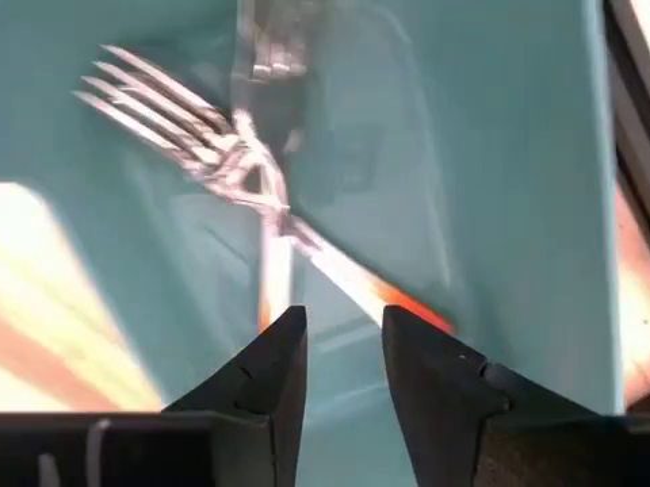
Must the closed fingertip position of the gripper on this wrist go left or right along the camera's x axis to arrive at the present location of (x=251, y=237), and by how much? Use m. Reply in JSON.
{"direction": "left", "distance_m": 0.038}

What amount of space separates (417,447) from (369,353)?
0.127m

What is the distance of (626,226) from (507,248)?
0.250ft

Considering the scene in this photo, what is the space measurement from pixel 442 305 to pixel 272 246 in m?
0.084

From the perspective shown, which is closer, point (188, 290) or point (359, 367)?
point (188, 290)

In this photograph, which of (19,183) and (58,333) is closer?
(19,183)

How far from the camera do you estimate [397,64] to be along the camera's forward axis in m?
0.167

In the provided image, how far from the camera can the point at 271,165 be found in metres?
0.174

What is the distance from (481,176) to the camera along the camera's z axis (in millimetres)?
171

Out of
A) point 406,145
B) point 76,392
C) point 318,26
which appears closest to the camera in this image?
point 318,26

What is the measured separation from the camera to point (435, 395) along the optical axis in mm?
76

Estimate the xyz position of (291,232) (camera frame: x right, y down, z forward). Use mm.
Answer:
(-14, -5, 184)

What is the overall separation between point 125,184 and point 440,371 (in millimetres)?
145

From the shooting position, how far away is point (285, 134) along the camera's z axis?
0.559 feet

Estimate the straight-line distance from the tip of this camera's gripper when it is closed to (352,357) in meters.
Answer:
0.108

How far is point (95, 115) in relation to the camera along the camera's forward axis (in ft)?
0.525

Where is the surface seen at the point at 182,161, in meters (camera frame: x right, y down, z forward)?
(-0.056, -0.032, 0.169)

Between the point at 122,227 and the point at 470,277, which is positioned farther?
the point at 470,277

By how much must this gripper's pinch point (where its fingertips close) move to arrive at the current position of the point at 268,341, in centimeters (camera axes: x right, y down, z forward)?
(-1.7, -0.1, -2.6)

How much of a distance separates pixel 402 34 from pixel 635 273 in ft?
0.536

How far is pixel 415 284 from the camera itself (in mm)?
201

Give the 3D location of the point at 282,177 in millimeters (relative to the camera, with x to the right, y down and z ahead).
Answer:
(-17, -26, 177)

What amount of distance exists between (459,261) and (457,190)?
0.112ft

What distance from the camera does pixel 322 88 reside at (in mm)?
166

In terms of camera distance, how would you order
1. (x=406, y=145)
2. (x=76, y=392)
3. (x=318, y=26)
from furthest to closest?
(x=76, y=392) → (x=406, y=145) → (x=318, y=26)

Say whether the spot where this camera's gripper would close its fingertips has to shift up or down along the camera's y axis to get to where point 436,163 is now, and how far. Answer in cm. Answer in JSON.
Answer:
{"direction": "up", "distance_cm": 5.2}

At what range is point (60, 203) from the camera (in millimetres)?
170
